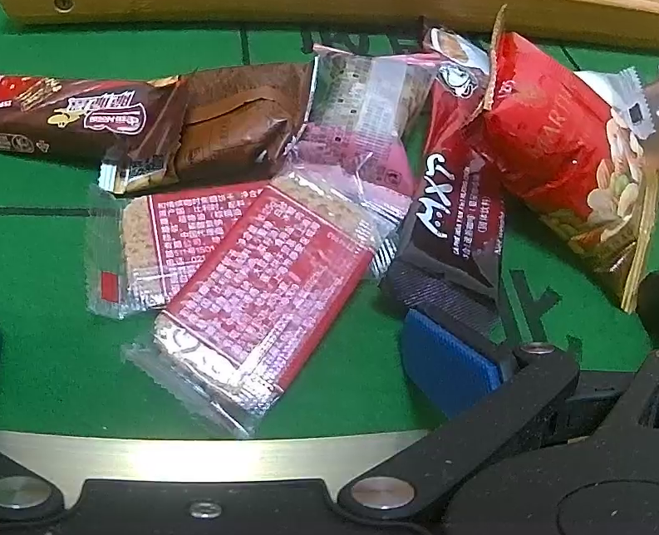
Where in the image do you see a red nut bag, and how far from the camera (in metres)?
[565,154], 0.172 metres

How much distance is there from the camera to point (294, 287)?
0.161 m

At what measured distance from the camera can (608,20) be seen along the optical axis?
27.2 centimetres

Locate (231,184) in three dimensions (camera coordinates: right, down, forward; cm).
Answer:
(-2.8, -2.4, 17.5)

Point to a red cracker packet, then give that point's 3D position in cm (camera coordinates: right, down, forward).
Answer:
(261, 287), at (-1.7, 0.5, 15.9)

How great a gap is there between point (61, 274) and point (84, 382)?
0.035 m

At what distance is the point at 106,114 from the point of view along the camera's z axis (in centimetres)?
17.8

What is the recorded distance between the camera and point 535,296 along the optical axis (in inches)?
7.32

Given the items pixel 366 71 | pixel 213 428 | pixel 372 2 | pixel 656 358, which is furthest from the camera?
pixel 372 2

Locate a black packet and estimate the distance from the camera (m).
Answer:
(457, 220), 0.183 m

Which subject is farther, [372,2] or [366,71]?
[372,2]

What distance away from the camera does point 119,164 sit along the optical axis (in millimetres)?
184

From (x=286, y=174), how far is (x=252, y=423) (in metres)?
0.071

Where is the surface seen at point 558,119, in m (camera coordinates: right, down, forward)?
(0.068, -0.040, 0.170)

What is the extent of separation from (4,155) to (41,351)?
0.079 metres

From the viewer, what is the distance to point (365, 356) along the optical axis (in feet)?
0.532

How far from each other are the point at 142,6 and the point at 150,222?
0.386ft

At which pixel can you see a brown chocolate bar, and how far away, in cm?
(66, 120), 17.6 cm

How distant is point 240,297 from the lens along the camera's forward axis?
157mm

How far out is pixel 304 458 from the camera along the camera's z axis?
5.37 inches

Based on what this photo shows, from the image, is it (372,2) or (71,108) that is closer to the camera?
(71,108)
